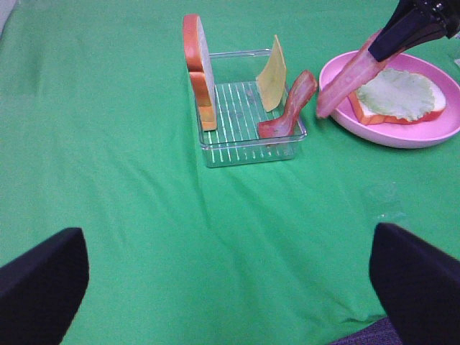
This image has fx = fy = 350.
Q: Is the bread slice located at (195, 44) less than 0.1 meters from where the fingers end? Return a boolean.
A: false
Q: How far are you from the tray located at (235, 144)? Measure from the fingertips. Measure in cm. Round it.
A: 32 centimeters
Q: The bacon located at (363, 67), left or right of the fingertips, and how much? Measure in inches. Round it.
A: right: 7 inches
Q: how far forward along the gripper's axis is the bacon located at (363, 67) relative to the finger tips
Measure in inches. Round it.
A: 14 inches
